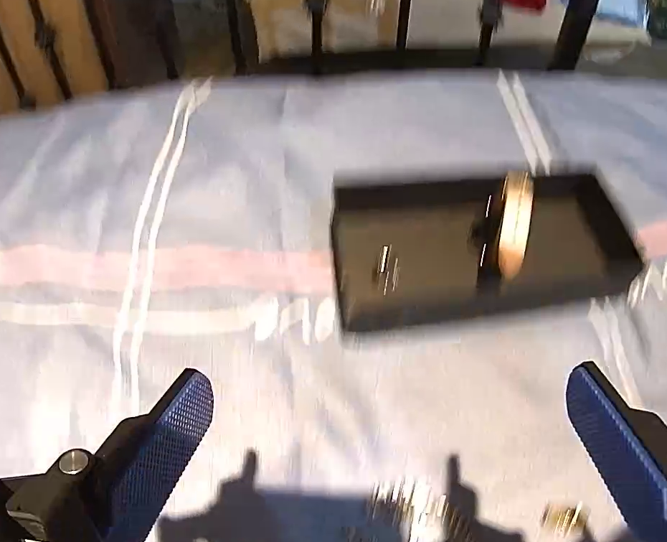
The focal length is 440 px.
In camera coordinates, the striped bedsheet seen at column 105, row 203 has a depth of 309 millimeters.
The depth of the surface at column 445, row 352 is 250 millimeters.
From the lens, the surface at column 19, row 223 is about 298 millimeters away.
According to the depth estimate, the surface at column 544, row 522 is 185 millimeters from the camera.
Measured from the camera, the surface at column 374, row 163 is 326 millimeters away.
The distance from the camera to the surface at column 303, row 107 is 359 millimeters.
